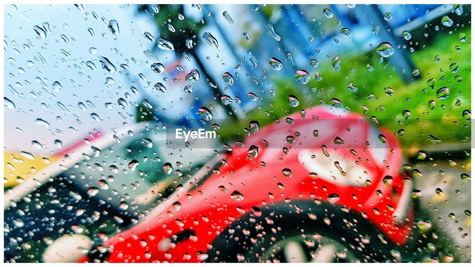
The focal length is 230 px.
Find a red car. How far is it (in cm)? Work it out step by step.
Location: (280, 200)
Opposite edges: (43, 257), (403, 175)
Size in pixels = sqrt((403 - 43)**2 + (257 - 175)**2) = 369 px
True size ~ 137.6 cm
Distance from the camera = focal length * true size / size in pixels = 230 * 137.6 / 369 = 85.8 cm
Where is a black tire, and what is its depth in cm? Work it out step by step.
Location: (296, 227)
Opposite edges: (216, 238), (393, 243)
Size in pixels = sqrt((393 - 216)**2 + (243 - 238)**2) = 177 px
True size ~ 65.4 cm
Distance from the camera = focal length * true size / size in pixels = 230 * 65.4 / 177 = 85.0 cm
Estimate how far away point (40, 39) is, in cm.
81.6
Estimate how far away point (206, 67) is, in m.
0.848
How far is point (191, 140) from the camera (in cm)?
85.4
